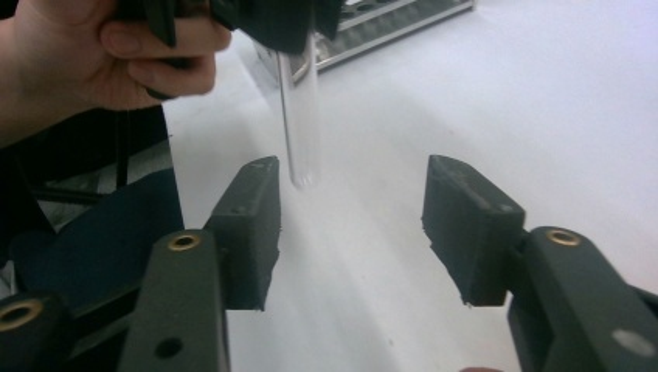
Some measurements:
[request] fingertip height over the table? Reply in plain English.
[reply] The tips are 9.1 cm up.
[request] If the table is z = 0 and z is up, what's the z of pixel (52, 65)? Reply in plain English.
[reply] It's 12.1 cm up.
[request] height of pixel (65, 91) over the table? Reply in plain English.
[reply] Its height is 10.2 cm.
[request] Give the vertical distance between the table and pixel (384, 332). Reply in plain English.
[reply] Its height is 0.0 cm.
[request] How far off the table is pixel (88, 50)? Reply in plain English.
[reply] Its height is 12.5 cm.
